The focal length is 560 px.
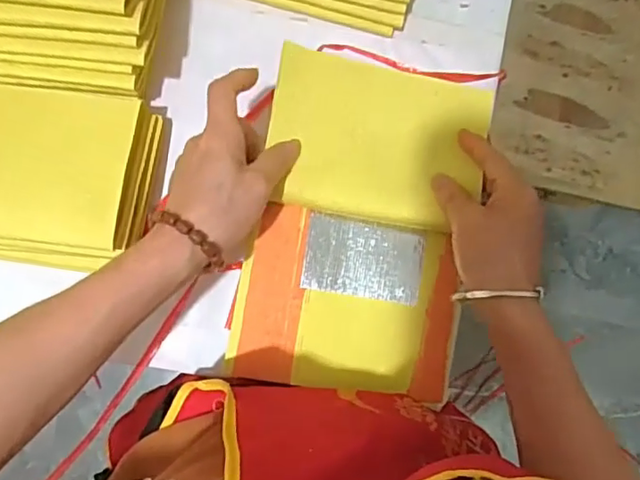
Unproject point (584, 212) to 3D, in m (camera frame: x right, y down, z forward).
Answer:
(0.653, -0.068, 1.381)

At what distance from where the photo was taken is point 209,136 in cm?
35.4

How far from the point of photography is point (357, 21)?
479 mm

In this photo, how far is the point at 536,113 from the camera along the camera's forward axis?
135.2cm

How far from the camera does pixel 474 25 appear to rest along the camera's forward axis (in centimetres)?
48.5

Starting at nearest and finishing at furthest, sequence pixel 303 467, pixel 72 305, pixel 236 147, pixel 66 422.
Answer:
1. pixel 303 467
2. pixel 72 305
3. pixel 236 147
4. pixel 66 422

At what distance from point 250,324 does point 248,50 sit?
234mm

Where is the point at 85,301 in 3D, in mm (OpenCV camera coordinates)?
(-127, 34, 308)

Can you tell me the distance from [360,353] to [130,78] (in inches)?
10.22

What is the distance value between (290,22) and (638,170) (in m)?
1.162

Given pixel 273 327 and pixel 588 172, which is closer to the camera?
pixel 273 327

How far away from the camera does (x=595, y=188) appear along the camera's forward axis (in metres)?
1.323

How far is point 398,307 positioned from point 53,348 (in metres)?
0.227

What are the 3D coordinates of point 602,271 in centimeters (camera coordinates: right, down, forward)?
(70.2, 7.8, 137.9)

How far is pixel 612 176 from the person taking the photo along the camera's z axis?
1.330m

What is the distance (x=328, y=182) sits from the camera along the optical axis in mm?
414

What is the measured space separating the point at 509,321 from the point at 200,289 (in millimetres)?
234

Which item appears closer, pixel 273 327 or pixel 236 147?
pixel 236 147

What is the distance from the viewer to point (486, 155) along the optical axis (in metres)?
0.389

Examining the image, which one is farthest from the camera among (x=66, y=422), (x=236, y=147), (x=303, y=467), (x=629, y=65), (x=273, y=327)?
(x=629, y=65)

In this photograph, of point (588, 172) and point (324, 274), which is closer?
point (324, 274)

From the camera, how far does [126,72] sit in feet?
1.355
